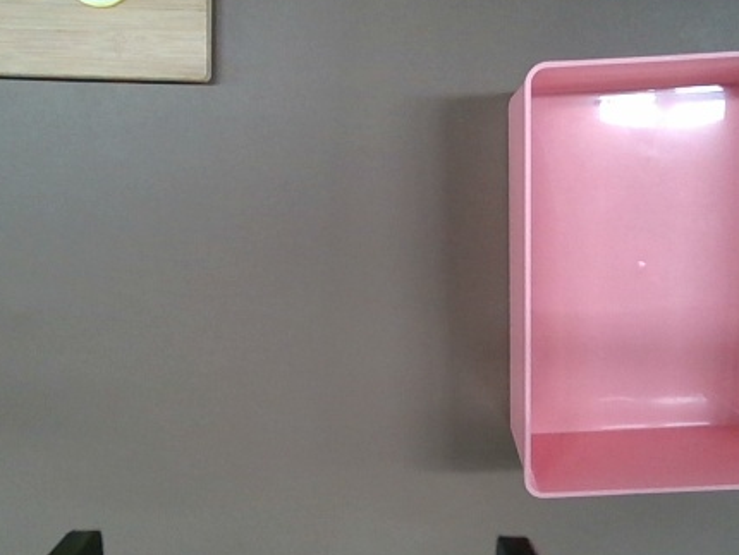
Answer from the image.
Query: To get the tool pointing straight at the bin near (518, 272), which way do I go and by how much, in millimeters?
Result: 145 mm right / 45 mm up
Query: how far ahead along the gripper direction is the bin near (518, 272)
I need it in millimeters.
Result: 360 mm
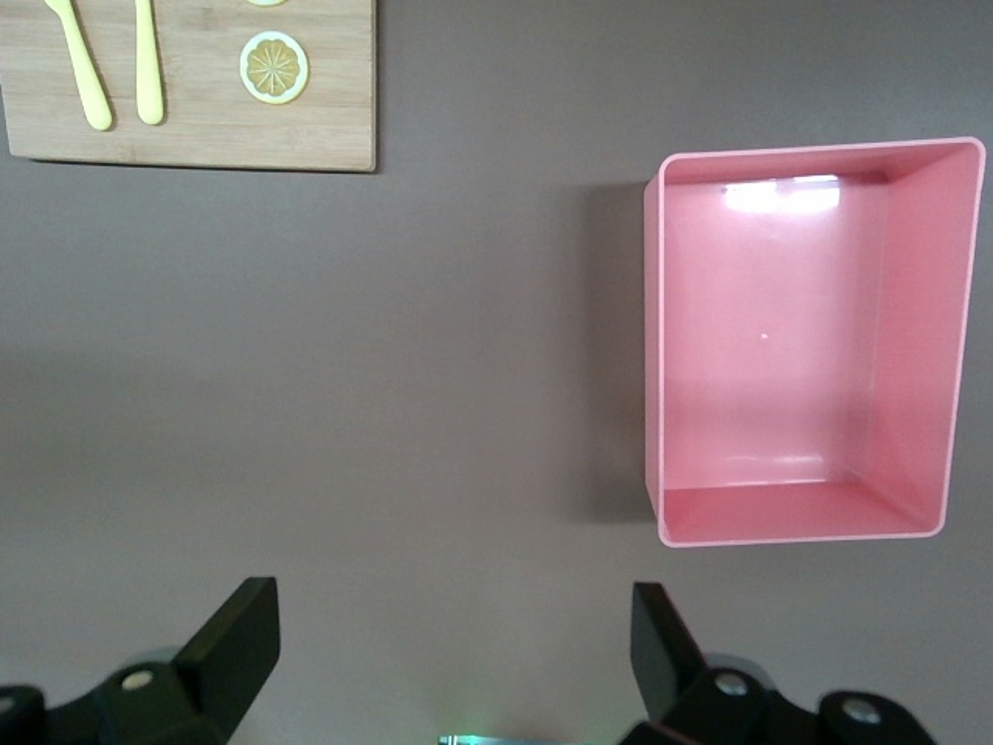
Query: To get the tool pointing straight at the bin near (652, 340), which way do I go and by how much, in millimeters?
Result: 145 mm right / 48 mm up
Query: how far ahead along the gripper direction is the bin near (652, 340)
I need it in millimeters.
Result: 359 mm
